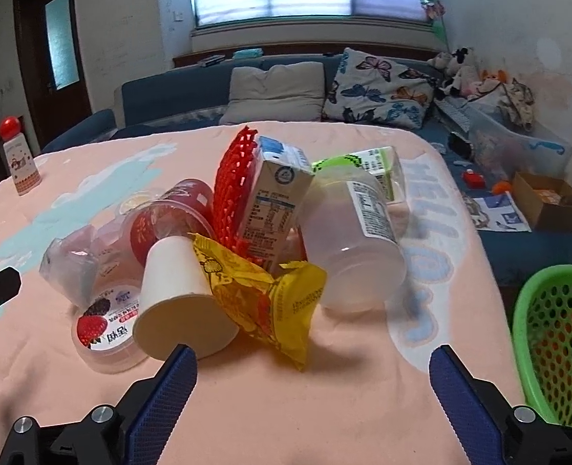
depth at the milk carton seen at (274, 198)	23.7 cm
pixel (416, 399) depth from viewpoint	17.6 cm
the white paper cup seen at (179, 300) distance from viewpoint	18.6 cm
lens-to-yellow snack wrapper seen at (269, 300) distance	17.4 cm
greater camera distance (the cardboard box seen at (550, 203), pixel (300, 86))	pixel (300, 86)
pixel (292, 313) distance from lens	17.6 cm
